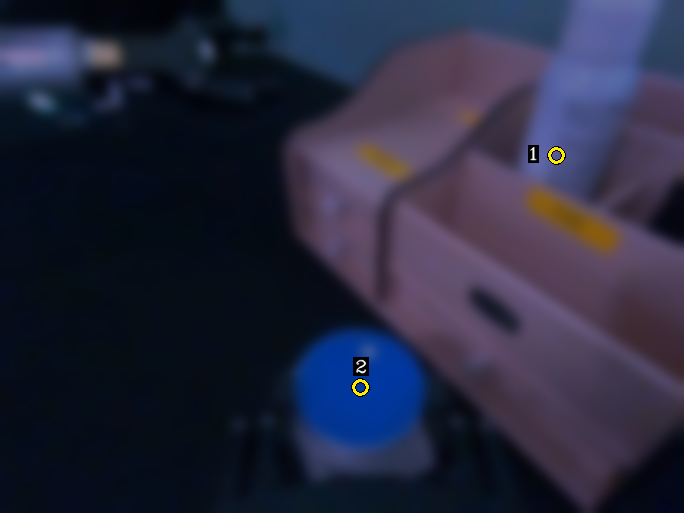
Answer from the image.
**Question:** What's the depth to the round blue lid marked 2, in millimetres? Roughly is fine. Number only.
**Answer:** 150

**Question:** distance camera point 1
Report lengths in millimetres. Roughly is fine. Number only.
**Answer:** 219

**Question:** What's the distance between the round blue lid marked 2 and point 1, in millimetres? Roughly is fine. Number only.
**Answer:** 161

